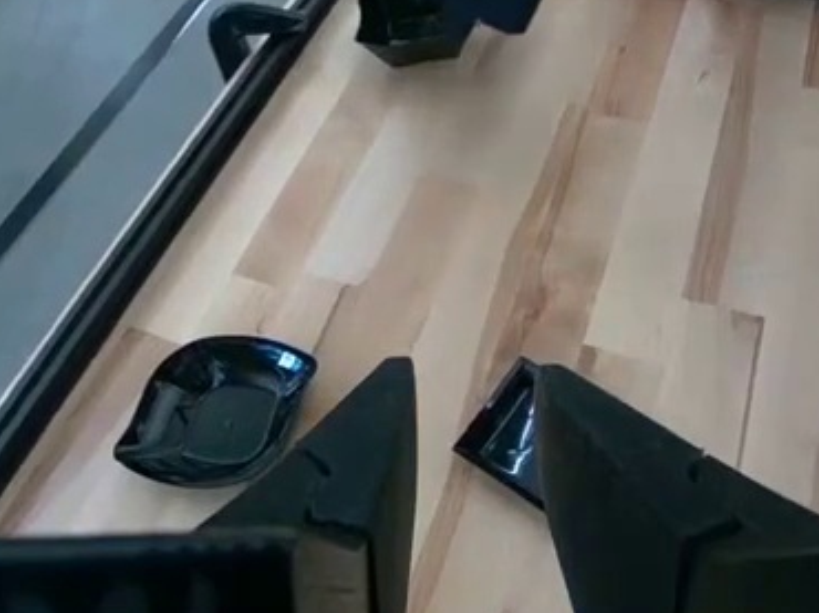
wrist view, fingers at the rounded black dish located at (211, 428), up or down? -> down
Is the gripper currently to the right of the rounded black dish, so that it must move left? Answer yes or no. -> yes
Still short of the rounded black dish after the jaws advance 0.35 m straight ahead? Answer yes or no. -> no
